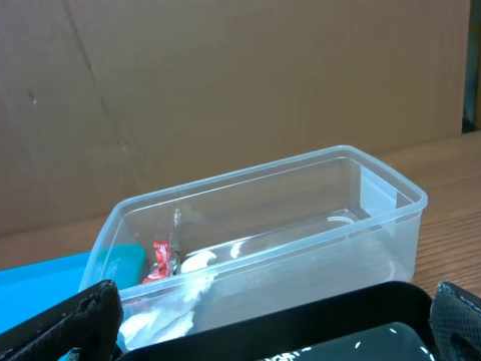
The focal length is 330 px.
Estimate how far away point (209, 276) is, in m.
0.256
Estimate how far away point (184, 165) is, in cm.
60.4
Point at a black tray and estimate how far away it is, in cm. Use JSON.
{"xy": [358, 321], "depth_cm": 28.7}
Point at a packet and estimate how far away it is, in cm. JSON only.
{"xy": [162, 262], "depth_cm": 37.2}
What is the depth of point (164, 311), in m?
0.269
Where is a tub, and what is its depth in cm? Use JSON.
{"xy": [278, 231], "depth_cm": 46.1}
